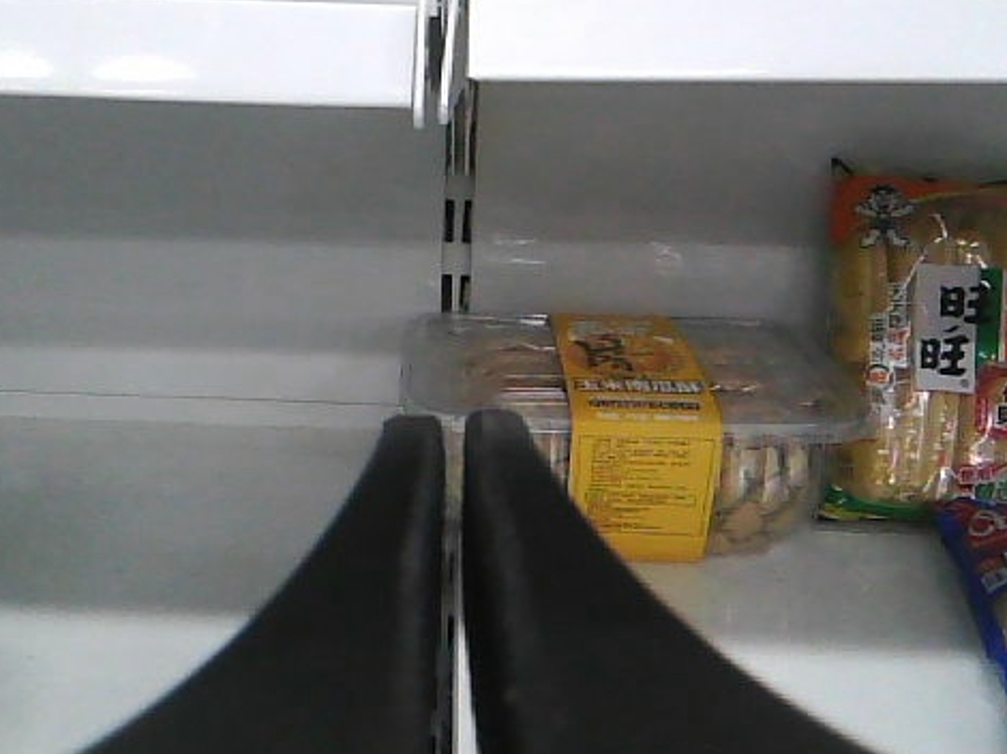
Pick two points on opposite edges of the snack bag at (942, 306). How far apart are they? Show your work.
Physical size ≈ 18.2 cm
Edges: (932, 503), (950, 180)
Size in pixels = √((950 - 932)² + (503 - 180)²) = 324 px
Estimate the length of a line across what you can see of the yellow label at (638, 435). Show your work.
Physical size ≈ 7.2 cm
Edges: (572, 443), (721, 427)
Size in pixels = √((721 - 572)² + (443 - 427)²) = 150 px
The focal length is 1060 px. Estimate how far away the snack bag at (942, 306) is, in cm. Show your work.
Distance from the camera = focal length · physical size / size in pixels = 1060 · 18.2 / 324 = 59.5 cm
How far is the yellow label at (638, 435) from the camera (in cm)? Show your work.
Distance from the camera = focal length · physical size / size in pixels = 1060 · 7.2 / 150 = 50.9 cm
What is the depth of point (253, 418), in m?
0.70
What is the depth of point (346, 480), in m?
0.64
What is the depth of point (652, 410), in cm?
52.3
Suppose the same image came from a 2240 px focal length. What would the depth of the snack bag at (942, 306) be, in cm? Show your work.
Distance from the camera = focal length · physical size / size in pixels = 2240 · 18.2 / 324 = 125.8 cm
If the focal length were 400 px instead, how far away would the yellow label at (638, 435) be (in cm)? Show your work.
Distance from the camera = focal length · physical size / size in pixels = 400 · 7.2 / 150 = 19.2 cm
